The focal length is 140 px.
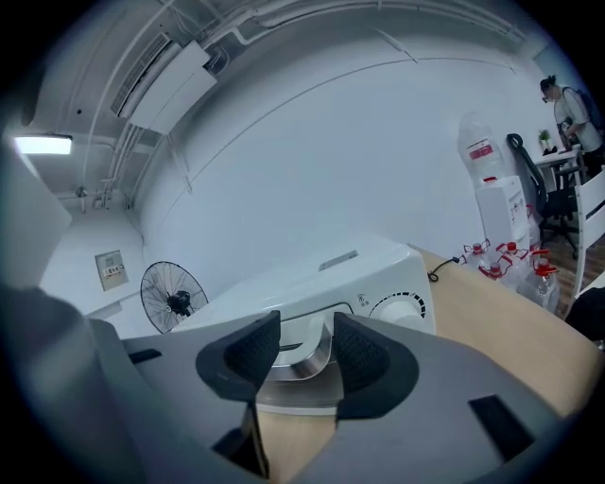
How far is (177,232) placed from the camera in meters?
1.410

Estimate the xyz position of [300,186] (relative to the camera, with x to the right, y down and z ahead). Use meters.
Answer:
(-0.032, -0.412, 0.986)

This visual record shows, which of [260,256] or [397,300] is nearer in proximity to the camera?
[397,300]

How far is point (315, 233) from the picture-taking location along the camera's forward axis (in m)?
1.008

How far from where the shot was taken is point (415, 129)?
70.8cm

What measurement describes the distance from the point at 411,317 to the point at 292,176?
107.1 centimetres

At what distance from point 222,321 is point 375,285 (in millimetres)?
167

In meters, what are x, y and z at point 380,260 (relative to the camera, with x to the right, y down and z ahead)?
(0.065, 0.014, 0.112)

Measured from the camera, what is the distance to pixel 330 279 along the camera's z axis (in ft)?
0.431

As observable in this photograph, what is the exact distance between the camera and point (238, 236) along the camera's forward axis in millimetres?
1173

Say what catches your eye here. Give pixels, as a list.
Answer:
- silvery handle (304,363)

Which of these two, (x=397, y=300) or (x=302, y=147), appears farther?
(x=302, y=147)

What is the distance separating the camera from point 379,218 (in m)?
0.885

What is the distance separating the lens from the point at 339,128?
853 millimetres

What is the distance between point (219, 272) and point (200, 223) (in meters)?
0.548

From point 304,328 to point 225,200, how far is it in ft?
4.420

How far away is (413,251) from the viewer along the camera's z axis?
0.097 metres

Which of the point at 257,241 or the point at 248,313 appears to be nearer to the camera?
the point at 248,313
